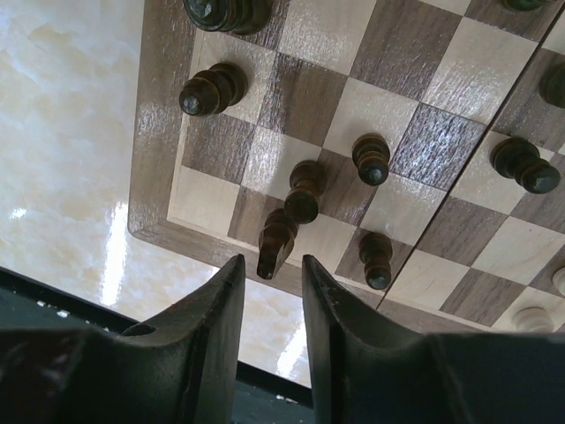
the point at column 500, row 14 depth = 11.7 cm
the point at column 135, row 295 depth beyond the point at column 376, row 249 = 9.3 cm
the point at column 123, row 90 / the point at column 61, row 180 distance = 7.7 cm
